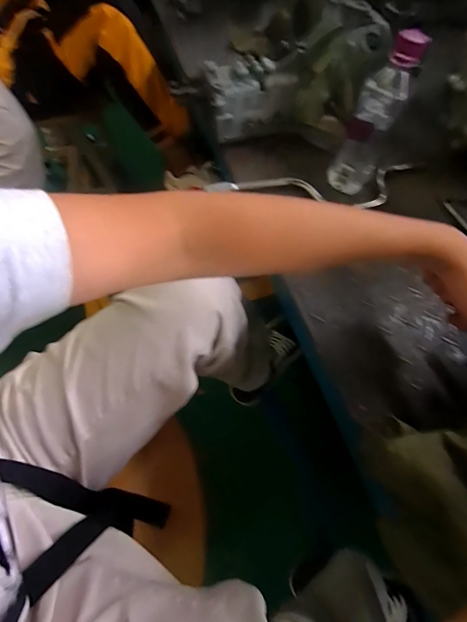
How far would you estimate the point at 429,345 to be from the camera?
0.401m

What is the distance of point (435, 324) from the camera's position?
1.370 ft

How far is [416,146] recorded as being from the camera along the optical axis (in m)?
0.622

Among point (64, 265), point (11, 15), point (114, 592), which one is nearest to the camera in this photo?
point (64, 265)

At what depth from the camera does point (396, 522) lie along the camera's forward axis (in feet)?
0.962

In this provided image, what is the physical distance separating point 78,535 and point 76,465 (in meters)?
0.075

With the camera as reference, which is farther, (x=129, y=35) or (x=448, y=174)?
(x=129, y=35)

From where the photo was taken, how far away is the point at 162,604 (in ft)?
1.048

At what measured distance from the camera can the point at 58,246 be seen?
0.177 m

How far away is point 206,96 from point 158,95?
362 mm

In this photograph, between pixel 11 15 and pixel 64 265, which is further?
pixel 11 15

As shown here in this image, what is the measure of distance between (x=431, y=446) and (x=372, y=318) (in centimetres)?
17.1

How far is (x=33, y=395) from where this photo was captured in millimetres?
367

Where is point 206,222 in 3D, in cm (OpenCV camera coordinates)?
(-1.8, -6.1, 21.9)

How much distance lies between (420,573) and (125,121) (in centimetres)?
131.7

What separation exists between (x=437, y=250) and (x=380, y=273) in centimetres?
18.1

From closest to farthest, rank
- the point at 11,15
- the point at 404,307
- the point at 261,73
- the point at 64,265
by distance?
the point at 64,265
the point at 404,307
the point at 261,73
the point at 11,15

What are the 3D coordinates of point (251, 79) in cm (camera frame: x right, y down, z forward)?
(3.0, -38.2, 52.0)

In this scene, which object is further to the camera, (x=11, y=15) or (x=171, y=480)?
(x=11, y=15)

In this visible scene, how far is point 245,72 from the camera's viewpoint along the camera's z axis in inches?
20.18

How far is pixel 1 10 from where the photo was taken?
0.852 m

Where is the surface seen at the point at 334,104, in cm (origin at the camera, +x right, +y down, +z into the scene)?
(17.4, -35.5, 54.2)

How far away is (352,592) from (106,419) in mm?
437
